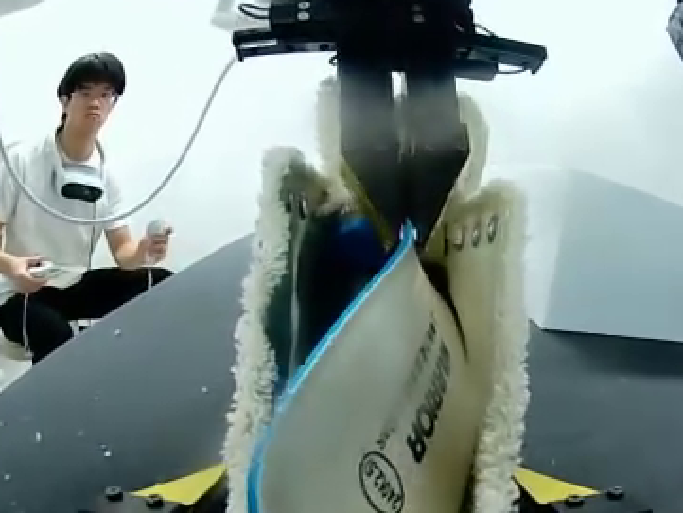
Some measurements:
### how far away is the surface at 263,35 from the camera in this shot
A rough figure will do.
15 cm

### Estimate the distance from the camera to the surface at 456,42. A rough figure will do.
15 cm

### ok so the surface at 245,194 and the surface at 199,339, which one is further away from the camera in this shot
the surface at 245,194

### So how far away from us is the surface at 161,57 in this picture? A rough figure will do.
131 cm

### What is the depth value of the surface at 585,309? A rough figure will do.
30 cm

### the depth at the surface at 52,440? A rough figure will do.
13 cm

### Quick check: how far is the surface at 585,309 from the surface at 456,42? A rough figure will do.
26 cm

